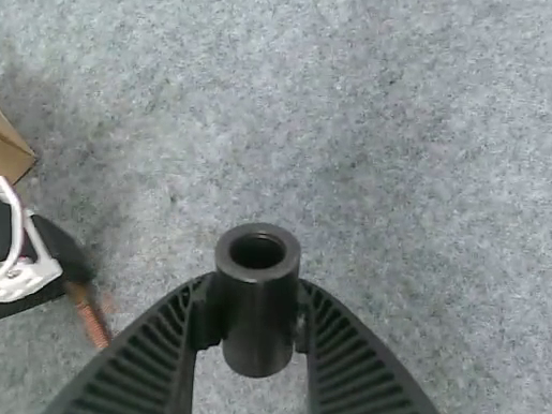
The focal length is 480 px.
Camera distance of the sleeve @ (257,275)? Round it. -> 4 inches
Camera distance of the point at (341,339)? Round it. -> 4 inches
Camera distance of the point at (272,204)? Round it. -> 11 inches
Camera distance of the point at (224,329)? Round it. -> 5 inches
Camera distance of the point at (492,189)? Round it. -> 10 inches
Camera distance of the point at (127,279)? Round it. -> 11 inches
How far back from the lens is the point at (296,31)? Round it. -> 12 inches
